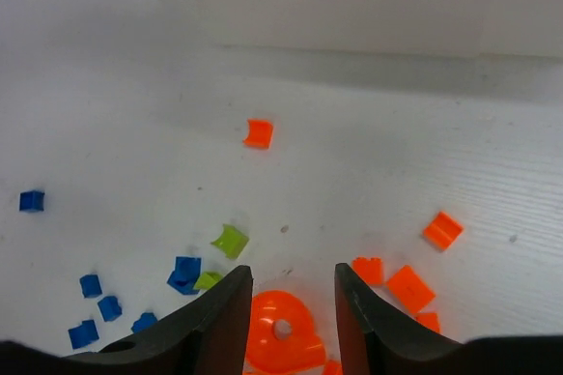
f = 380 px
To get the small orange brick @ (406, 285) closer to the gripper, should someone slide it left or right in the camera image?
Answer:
left
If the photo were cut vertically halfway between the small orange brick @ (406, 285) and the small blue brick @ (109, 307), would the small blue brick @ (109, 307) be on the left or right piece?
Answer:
left
